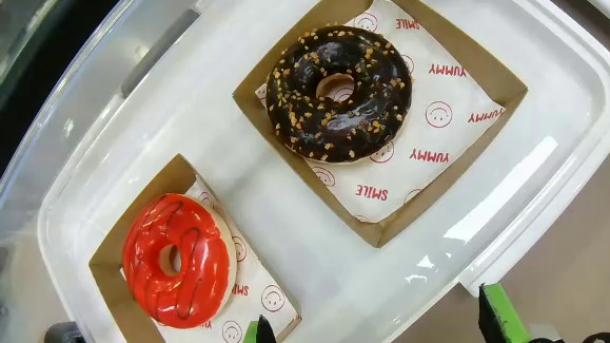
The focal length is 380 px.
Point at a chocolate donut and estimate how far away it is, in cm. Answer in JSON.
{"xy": [323, 129], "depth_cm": 21.9}
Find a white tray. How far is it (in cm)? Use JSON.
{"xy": [359, 294], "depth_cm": 23.4}
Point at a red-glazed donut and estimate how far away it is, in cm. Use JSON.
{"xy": [185, 300], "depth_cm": 23.3}
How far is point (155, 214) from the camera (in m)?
0.25
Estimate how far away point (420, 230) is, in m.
0.23
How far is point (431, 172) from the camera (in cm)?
23.3
